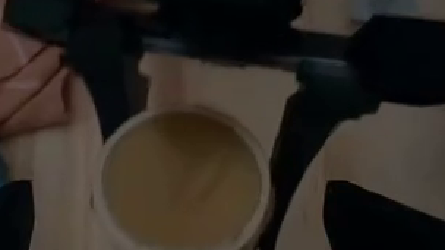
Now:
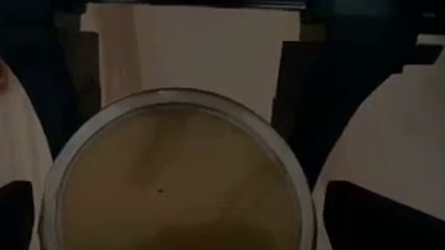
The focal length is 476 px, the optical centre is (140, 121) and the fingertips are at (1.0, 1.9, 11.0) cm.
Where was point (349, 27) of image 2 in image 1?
[322, 82]
